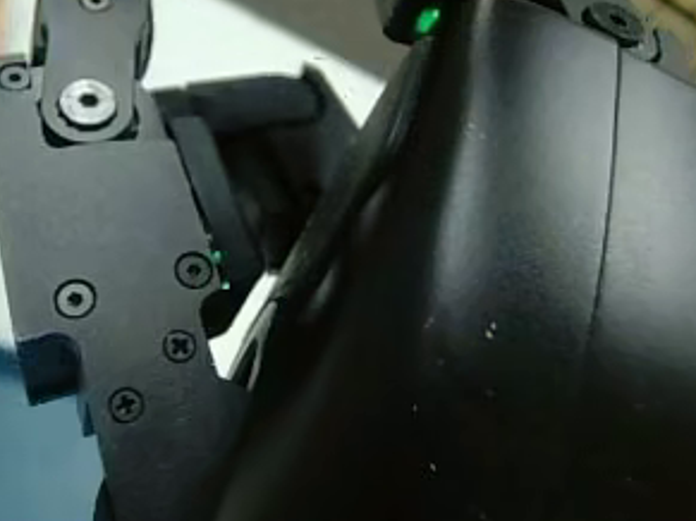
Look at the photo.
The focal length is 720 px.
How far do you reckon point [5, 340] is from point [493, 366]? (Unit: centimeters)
Approx. 25.4 centimeters.
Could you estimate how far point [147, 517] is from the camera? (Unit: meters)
Approx. 0.067 meters.
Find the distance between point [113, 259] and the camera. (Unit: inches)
Approx. 2.9 inches.
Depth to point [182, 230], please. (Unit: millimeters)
Approx. 77 millimeters.
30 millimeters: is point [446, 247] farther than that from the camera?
Yes.
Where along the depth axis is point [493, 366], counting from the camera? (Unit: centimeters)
Approx. 6.0 centimeters.
